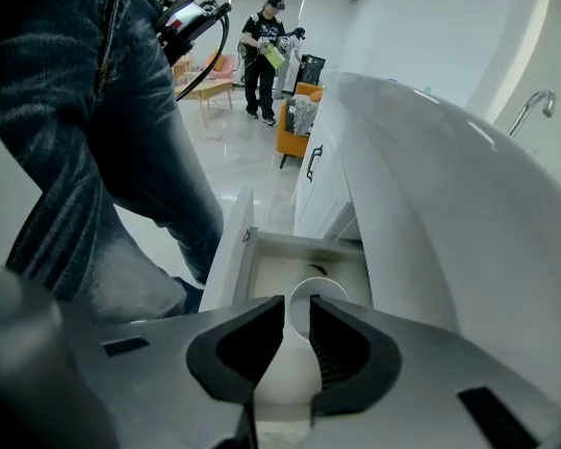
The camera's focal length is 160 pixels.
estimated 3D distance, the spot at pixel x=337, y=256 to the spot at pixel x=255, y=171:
1.13 m
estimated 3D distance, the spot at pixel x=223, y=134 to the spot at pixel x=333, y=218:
1.75 m
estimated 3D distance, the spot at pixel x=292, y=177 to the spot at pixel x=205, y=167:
0.74 m
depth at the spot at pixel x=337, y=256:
0.27 m
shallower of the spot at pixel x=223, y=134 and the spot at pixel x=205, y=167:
the spot at pixel x=205, y=167
